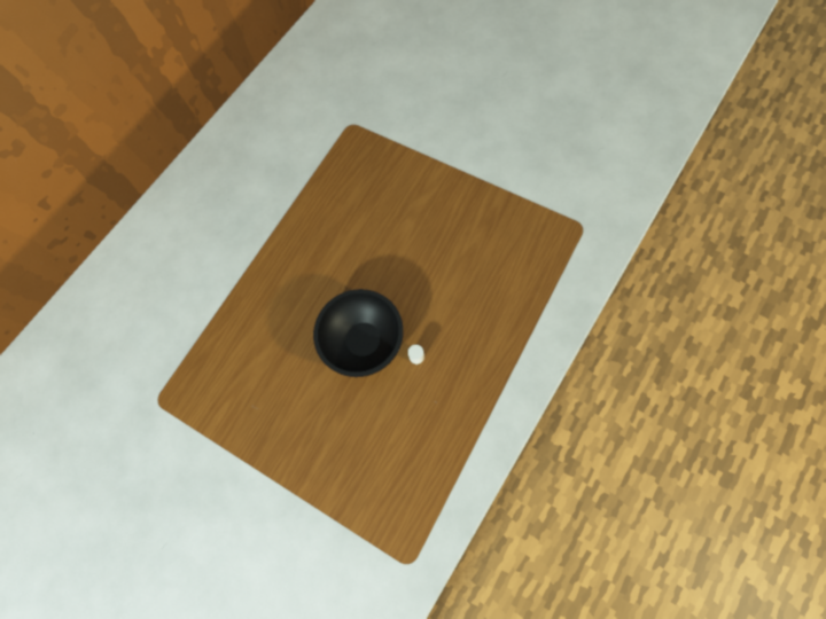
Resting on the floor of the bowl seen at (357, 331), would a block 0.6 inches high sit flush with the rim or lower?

yes

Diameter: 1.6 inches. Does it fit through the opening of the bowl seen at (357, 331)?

yes

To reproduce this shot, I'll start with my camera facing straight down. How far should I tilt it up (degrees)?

18

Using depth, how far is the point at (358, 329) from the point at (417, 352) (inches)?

3.0

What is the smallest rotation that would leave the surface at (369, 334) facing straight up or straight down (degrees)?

0

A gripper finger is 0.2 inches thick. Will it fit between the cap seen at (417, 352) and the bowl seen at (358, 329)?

yes

